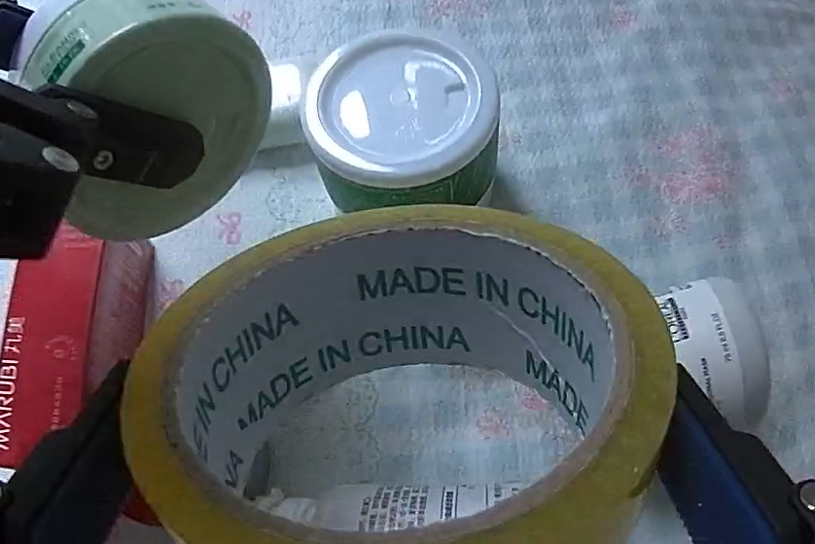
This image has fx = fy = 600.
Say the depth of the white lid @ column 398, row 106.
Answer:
202 millimeters from the camera.
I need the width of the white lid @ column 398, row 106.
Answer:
About 67 millimeters across.
